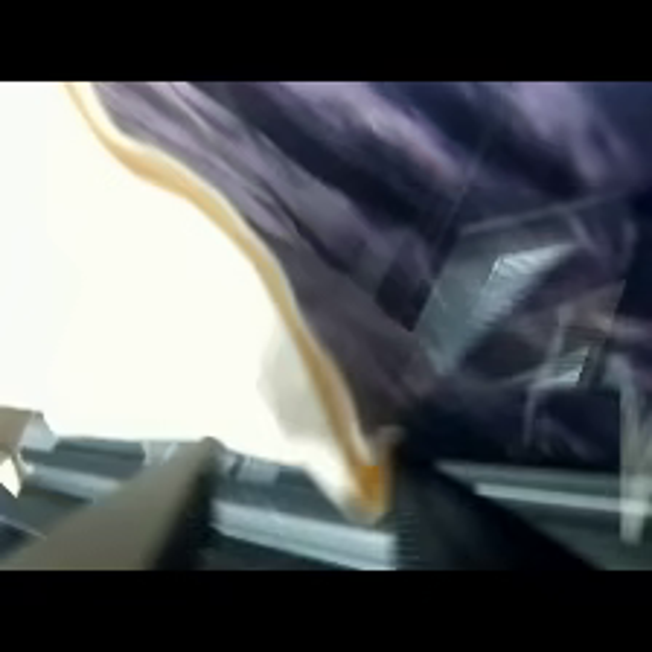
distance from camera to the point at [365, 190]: 11.3 centimeters.
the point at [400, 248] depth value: 12.1 centimeters.
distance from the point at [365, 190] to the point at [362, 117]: 1.4 centimeters.
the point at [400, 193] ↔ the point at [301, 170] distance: 1.8 centimeters.
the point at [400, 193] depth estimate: 11.1 centimeters.
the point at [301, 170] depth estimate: 11.6 centimeters.
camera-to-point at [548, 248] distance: 10.7 centimeters.
